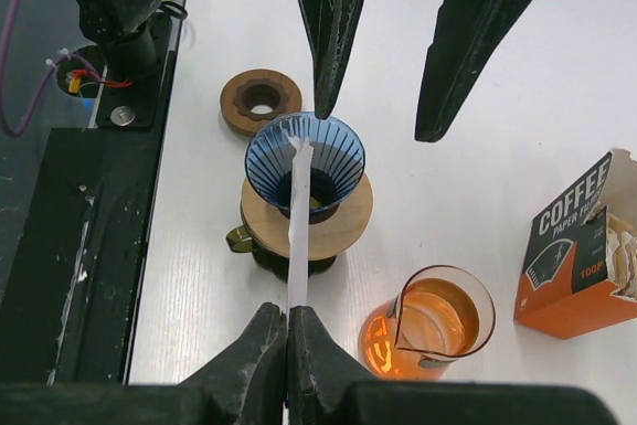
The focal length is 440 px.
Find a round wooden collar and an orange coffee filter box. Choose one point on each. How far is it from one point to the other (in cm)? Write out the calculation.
Round wooden collar: pixel (254, 87), depth ≈ 53.1 cm
Orange coffee filter box: pixel (585, 278), depth ≈ 35.4 cm
Gap across the image ≈ 36.8 cm
Depth gap = 53.1 - 35.4 = 17.7 cm
Straight-line distance = √(gap across the image² + depth gap²) = √(36.8² + 17.7²) = 40.8 cm
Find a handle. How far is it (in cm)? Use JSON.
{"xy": [239, 240], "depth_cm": 39.9}
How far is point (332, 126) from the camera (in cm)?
35.7
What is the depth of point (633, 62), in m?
0.60
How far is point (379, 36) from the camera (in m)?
0.60
